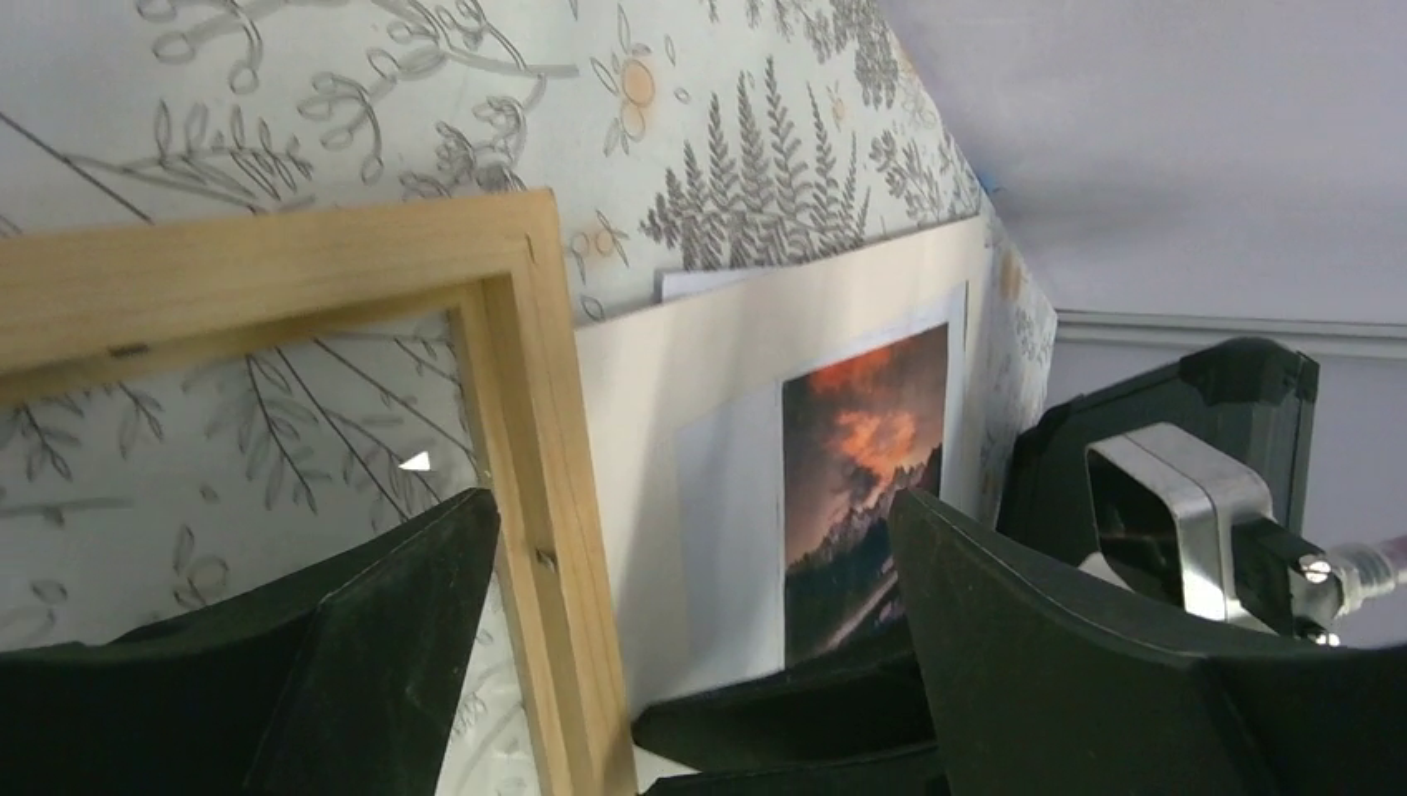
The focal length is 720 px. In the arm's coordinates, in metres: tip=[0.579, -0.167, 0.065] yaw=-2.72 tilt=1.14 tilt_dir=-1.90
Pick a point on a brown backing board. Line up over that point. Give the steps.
Brown backing board: at (133, 299)
Going straight down, the gripper lands at: (579, 473)
Gap right in the image ≈ -0.084 m
Gap up in the image ≈ 0.041 m
Image right, in the arm's axes = (cos(yaw), sin(yaw)) = (cos(-2.72), sin(-2.72)) = (-0.912, -0.409)
Image up, in the arm's axes = (-sin(yaw), cos(yaw)) = (0.409, -0.912)
Move = gap right × image right + gap up × image up = -0.084 × (-0.912, -0.409) + 0.041 × (0.409, -0.912) = (0.093, -0.003) m
Target = tip + move = (0.579, -0.167) + (0.093, -0.003) = (0.672, -0.170) m
Distance to move = √(0.093² + (-0.003)²) = 0.093 m
Lined up to begin with (within 0.02 m)? 0.093 ≥ 0.02, so no
